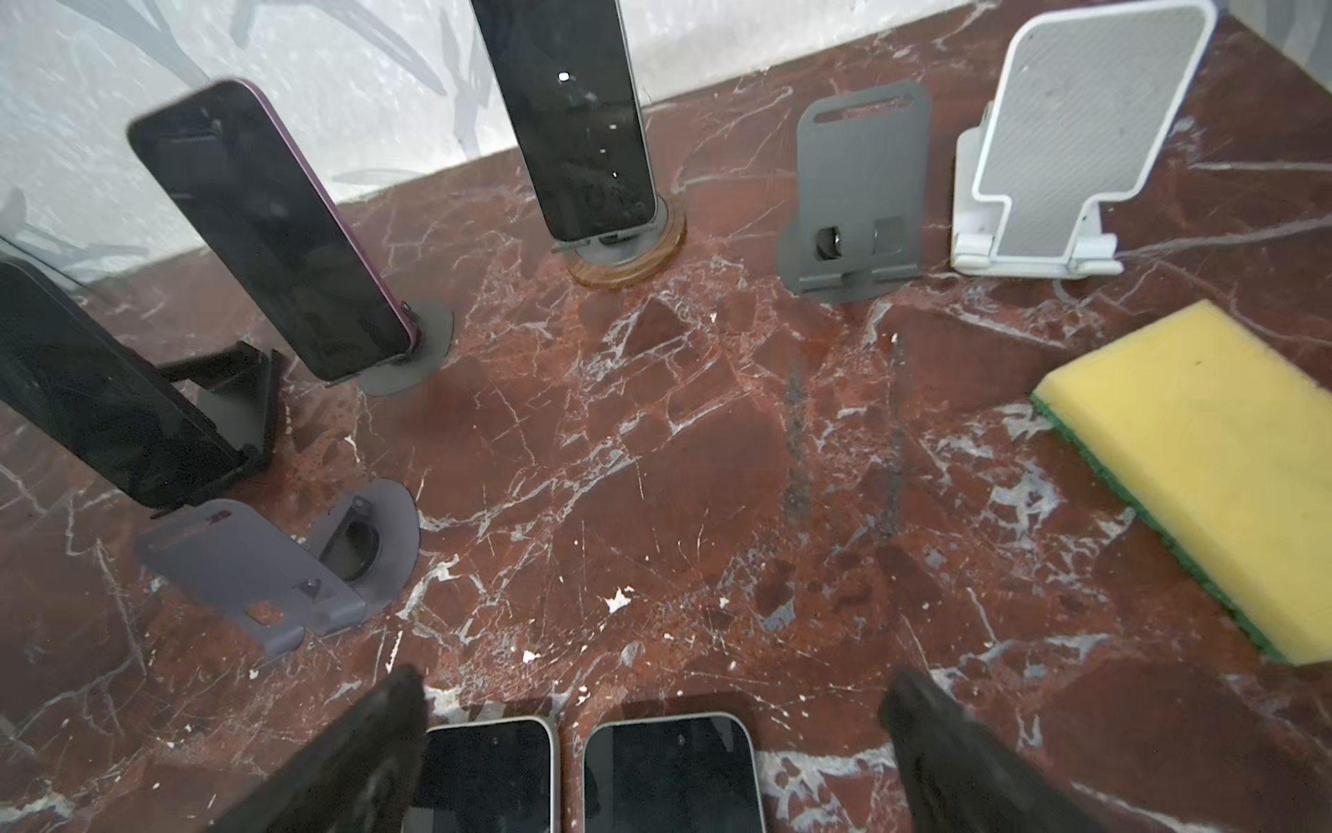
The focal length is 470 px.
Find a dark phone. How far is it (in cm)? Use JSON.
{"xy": [215, 148], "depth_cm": 23.9}
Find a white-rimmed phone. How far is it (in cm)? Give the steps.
Pixel: (668, 770)
Edge pixels: (583, 772), (756, 772)
Apparent size = 756 − 583 = 173 px
Actual size ≈ 7.0 cm
Distance = focal length × actual size ÷ apparent size = 470 × 7.0 ÷ 173 = 19.0 cm
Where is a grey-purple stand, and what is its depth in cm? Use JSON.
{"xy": [215, 548], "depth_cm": 20.5}
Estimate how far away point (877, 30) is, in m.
0.41
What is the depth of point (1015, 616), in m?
0.19
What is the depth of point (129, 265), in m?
0.60
